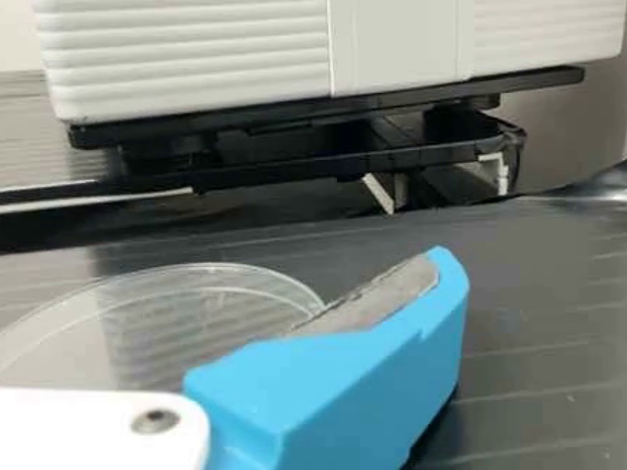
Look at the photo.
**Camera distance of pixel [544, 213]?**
~25.5 centimetres

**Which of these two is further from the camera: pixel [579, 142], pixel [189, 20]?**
pixel [579, 142]

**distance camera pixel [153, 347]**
~19.0 centimetres

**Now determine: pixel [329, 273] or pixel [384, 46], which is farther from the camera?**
pixel [384, 46]

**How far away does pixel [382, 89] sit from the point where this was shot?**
~33.3 centimetres

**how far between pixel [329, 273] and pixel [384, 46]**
~15.1 centimetres

